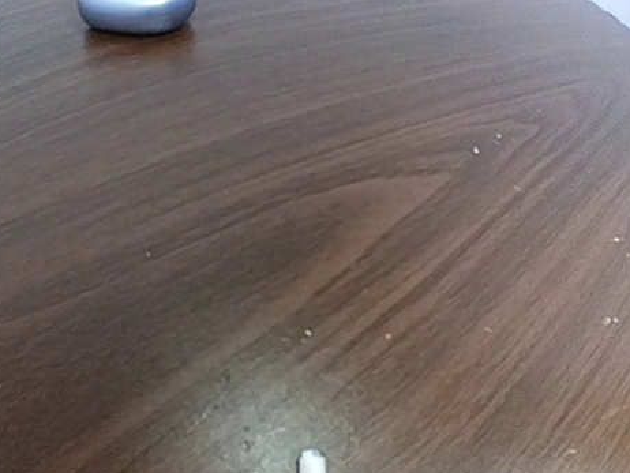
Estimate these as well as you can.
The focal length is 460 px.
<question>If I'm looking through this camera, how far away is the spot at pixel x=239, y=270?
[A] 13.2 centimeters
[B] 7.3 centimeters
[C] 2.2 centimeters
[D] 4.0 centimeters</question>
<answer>[A] 13.2 centimeters</answer>
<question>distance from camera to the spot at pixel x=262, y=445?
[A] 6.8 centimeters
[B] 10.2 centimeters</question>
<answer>[B] 10.2 centimeters</answer>
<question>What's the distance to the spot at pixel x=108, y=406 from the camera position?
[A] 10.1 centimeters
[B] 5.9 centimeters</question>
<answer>[A] 10.1 centimeters</answer>
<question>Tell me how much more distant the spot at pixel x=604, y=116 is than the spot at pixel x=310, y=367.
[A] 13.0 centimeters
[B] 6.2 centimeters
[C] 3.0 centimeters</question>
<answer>[A] 13.0 centimeters</answer>
